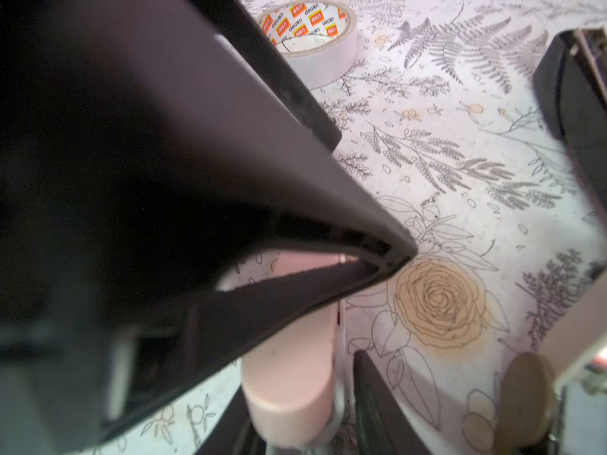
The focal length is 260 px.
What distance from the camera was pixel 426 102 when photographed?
0.172 m

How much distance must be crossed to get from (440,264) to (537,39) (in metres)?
0.207

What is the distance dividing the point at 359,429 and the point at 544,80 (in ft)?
0.694

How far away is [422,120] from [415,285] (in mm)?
107

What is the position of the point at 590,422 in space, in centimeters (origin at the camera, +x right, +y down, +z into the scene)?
(8.1, 5.1, 7.0)

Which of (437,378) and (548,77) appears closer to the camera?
(437,378)

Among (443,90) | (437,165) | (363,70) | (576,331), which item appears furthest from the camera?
(363,70)

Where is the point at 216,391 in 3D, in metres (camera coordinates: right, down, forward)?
(-0.036, 0.063, 0.108)

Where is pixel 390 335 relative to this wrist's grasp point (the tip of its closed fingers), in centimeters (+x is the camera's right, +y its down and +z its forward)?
(3.5, -0.5, 1.2)

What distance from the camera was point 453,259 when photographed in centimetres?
11.9

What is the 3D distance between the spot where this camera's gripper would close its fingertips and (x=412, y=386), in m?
0.041

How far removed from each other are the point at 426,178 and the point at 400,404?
106 mm

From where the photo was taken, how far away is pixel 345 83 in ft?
0.643

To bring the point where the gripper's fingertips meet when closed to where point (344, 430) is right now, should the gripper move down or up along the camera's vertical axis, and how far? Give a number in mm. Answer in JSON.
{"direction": "down", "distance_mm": 22}

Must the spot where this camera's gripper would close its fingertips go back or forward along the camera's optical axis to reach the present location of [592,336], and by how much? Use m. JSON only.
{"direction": "back", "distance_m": 0.031}

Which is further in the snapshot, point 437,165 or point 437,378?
point 437,165

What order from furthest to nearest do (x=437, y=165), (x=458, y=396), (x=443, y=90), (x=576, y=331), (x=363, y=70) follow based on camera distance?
(x=363, y=70), (x=443, y=90), (x=437, y=165), (x=458, y=396), (x=576, y=331)

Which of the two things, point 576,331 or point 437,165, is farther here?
point 437,165

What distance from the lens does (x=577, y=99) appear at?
128 mm

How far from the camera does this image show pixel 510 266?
113mm

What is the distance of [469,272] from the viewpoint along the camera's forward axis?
115 mm

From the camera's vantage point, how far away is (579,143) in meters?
0.125

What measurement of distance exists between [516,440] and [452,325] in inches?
1.44

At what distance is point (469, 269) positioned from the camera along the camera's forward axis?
0.115 meters

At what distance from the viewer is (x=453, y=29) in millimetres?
212

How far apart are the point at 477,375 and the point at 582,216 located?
3.68 inches

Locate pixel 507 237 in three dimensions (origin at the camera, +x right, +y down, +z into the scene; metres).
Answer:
(0.099, 0.005, 0.120)
